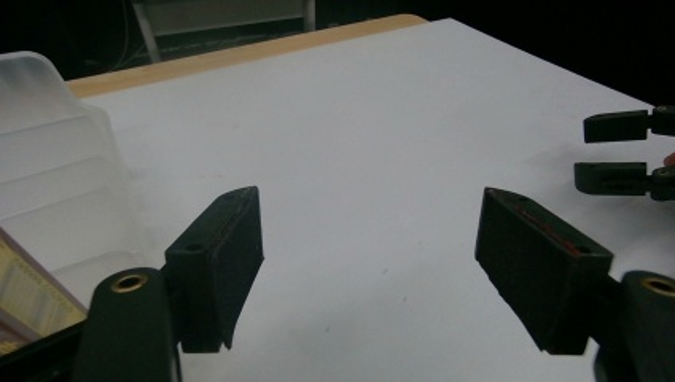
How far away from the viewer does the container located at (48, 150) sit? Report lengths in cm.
About 22.3 cm.
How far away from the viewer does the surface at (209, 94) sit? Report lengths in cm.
About 36.2 cm.
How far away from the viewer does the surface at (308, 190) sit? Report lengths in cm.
About 27.2 cm.
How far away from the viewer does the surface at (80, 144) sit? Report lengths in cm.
About 22.9 cm.
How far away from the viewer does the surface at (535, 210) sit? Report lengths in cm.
About 8.4 cm.
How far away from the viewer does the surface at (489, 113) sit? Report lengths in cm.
About 36.4 cm.
